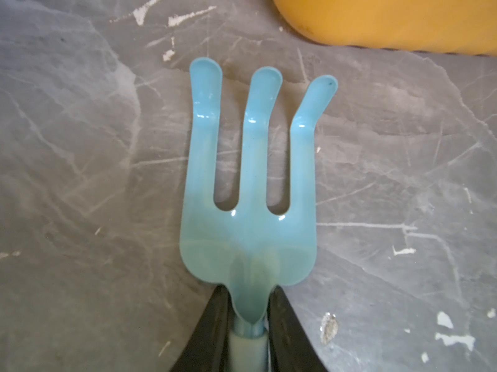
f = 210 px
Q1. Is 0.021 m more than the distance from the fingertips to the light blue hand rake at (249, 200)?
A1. no

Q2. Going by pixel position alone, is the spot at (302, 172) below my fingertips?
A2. no

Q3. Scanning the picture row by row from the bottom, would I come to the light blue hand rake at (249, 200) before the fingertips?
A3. no

